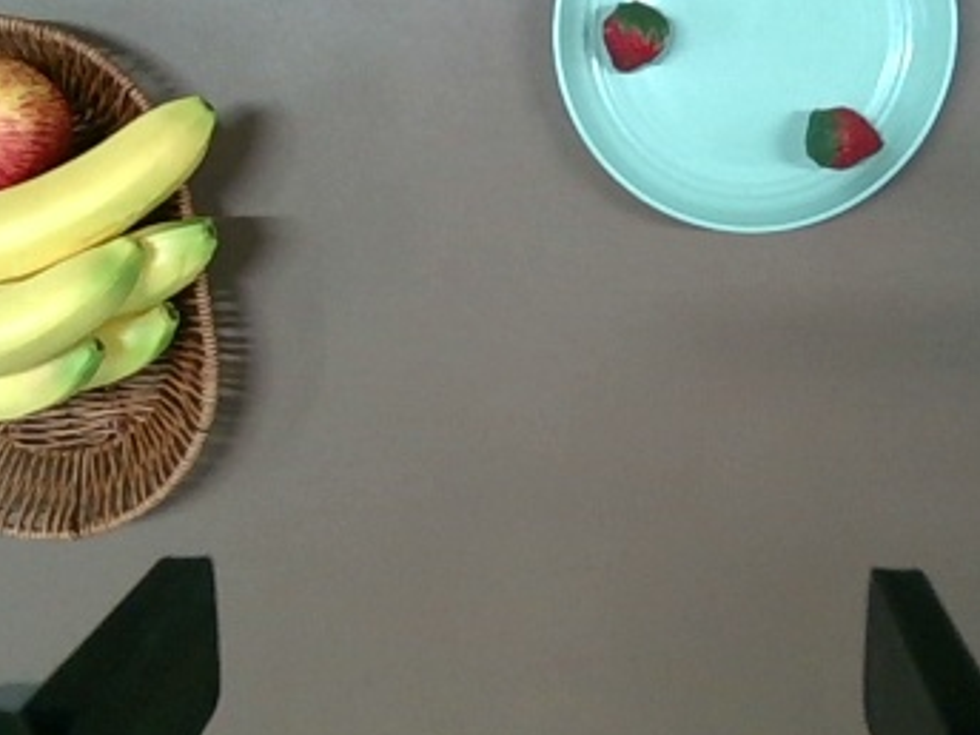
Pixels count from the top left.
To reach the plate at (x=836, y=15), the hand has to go right.
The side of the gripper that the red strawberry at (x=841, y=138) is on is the right.
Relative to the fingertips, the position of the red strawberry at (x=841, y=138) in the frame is higher.
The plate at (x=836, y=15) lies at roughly 56.1 cm from the camera.
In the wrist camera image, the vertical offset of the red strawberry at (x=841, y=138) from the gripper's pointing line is 6.6 cm up.
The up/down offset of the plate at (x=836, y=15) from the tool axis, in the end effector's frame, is 12.8 cm up.
